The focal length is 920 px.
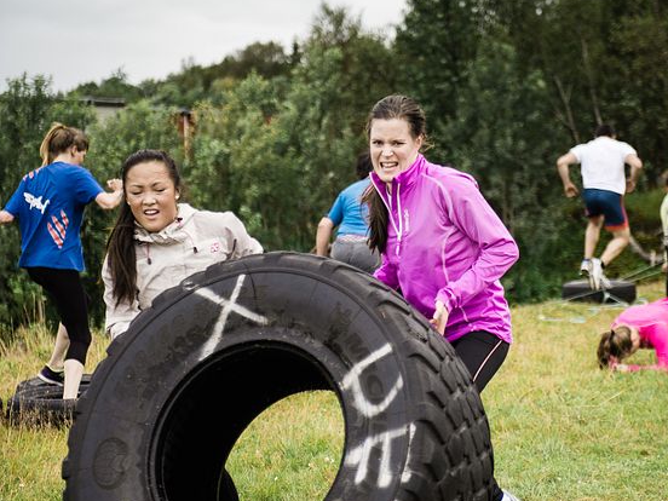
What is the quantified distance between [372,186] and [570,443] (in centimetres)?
247

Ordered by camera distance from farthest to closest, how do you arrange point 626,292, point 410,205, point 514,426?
point 626,292 > point 514,426 > point 410,205

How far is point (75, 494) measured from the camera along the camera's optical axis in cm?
286

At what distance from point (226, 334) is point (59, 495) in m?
2.46

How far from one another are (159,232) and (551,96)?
25.7 m

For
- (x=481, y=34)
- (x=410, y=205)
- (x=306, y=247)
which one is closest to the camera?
(x=410, y=205)

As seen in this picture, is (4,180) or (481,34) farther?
(481,34)

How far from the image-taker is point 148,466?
288 centimetres

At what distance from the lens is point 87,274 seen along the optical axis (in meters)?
13.1

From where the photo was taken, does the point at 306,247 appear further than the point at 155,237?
Yes

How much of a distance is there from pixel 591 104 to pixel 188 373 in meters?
26.7

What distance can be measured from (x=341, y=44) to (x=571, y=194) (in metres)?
23.7

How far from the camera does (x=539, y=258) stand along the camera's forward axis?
76.5 feet

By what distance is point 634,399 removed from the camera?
6530mm

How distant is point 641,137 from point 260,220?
12.9 m

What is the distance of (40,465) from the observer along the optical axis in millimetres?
5503

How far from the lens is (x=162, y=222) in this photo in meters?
4.10

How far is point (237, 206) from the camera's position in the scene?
2022 centimetres

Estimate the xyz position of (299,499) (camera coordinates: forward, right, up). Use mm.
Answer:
(4633, -172, -1249)

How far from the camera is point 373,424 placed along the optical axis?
8.84 feet

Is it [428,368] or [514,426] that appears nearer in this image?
[428,368]

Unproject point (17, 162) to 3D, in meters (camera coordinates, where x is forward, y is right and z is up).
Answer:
(13.86, -4.71, 1.31)

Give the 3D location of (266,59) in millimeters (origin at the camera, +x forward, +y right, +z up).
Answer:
(59691, -4366, 12411)
